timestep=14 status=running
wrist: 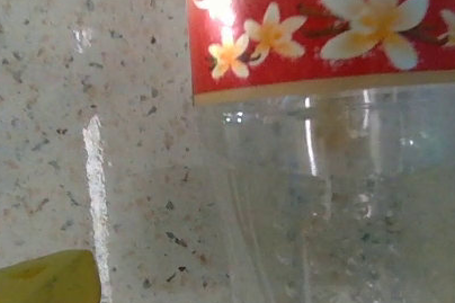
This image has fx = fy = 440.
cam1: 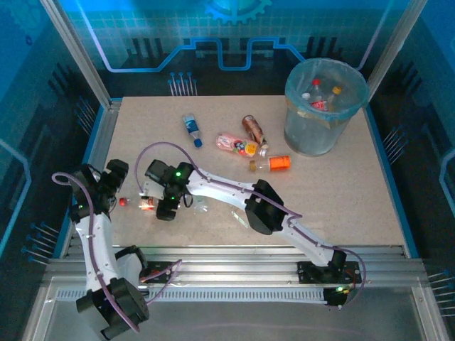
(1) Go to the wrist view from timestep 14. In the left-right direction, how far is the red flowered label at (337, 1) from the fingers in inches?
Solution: Taken left-right from the claw, the red flowered label at (337, 1) is located 0.3 inches right.
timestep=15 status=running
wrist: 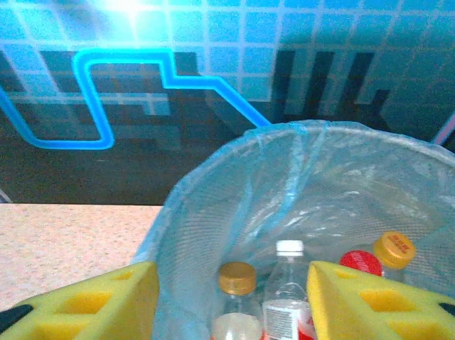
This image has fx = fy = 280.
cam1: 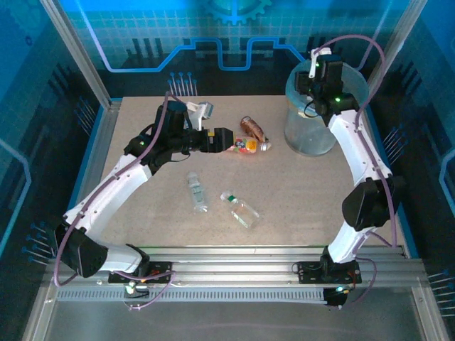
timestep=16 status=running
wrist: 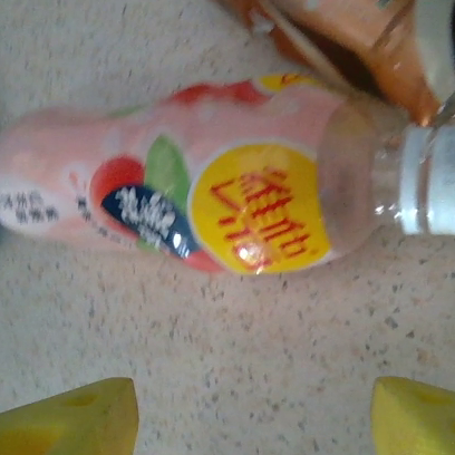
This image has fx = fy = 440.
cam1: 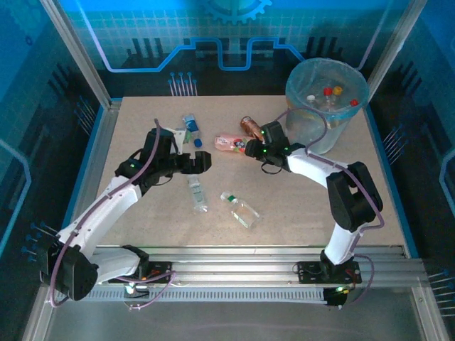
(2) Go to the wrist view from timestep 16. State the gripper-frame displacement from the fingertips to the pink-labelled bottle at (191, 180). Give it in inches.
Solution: The three-part move needed to put the fingertips on the pink-labelled bottle at (191, 180) is 0.7 inches left, 1.2 inches up and 2.2 inches forward.
